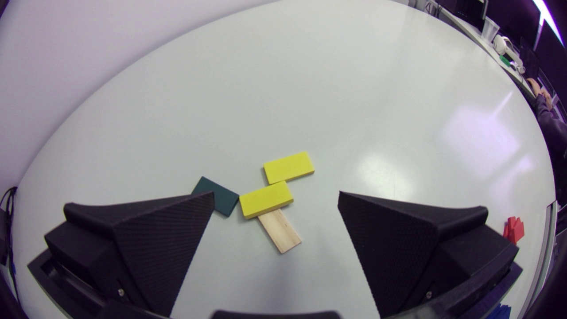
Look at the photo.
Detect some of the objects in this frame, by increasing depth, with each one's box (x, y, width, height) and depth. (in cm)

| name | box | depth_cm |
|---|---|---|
| light wooden block | [258, 209, 43, 44] | 14.8 |
| yellow block | [240, 181, 53, 38] | 16.1 |
| dark green block | [192, 177, 47, 40] | 16.6 |
| yellow block | [264, 152, 51, 32] | 17.9 |

